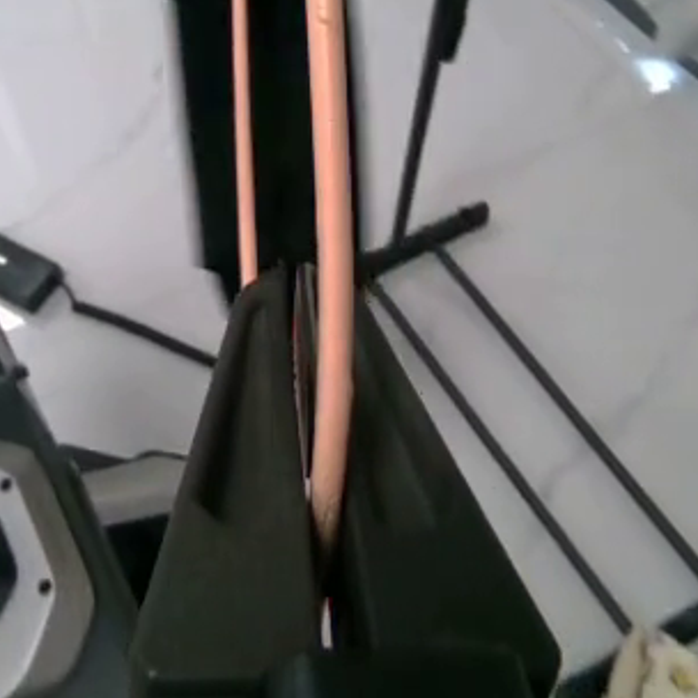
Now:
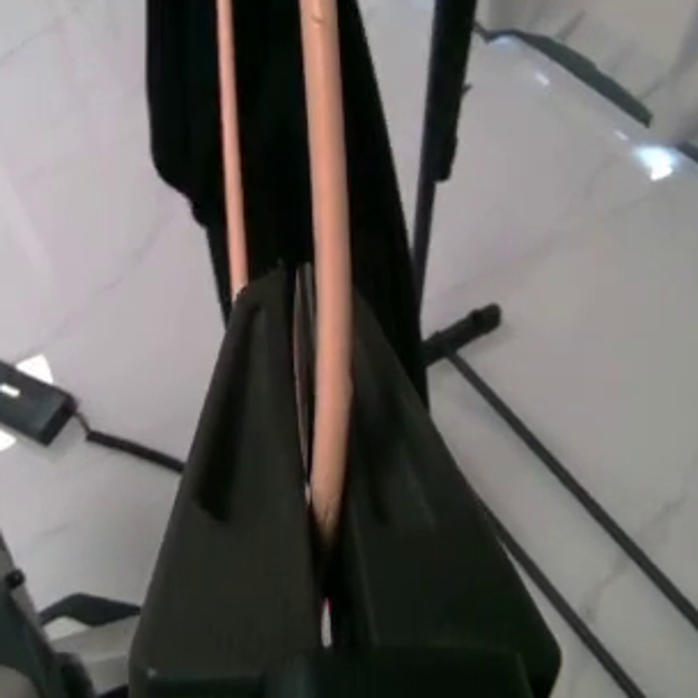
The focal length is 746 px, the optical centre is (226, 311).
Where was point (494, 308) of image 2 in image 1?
[483, 207]
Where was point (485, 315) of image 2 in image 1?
[473, 213]
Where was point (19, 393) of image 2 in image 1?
[6, 261]
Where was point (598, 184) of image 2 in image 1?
[596, 93]
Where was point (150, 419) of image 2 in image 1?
[136, 293]
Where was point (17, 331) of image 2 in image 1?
[1, 205]
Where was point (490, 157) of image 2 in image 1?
[491, 59]
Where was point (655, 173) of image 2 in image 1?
[654, 86]
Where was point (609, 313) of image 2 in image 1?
[594, 219]
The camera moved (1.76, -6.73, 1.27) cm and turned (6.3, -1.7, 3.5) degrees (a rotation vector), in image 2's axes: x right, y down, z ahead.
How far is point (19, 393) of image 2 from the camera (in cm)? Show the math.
Match in image 1: (6, 261)
Lens distortion: small
With the camera's turn undone = (6, 261) rotated by (-6.3, 1.7, -3.5) degrees = (30, 356)
Disparity in y = 356 - 393 = -37 px
Pixels from centre = 356 - 311 = 45 px
Depth = (focal length * move down - pixels from centre * move ahead) / disparity = (746 * (-6.73) - 45 * 1.27) / (-37) = (-5020.58 - 57.15) / (-37) = -5077.73 / (-37) = 137.2 cm
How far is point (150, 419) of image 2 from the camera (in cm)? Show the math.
Match in image 1: (136, 293)
Lens distortion: small
With the camera's turn undone = (136, 293) rotated by (-6.3, 1.7, -3.5) degrees = (160, 380)
Disparity in y = 380 - 419 = -39 px
Pixels from centre = 380 - 311 = 69 px
Depth = (focal length * move down - pixels from centre * move ahead) / disparity = (746 * (-6.73) - 69 * 1.27) / (-39) = (-5020.58 - 87.63) / (-39) = -5108.21 / (-39) = 131.0 cm
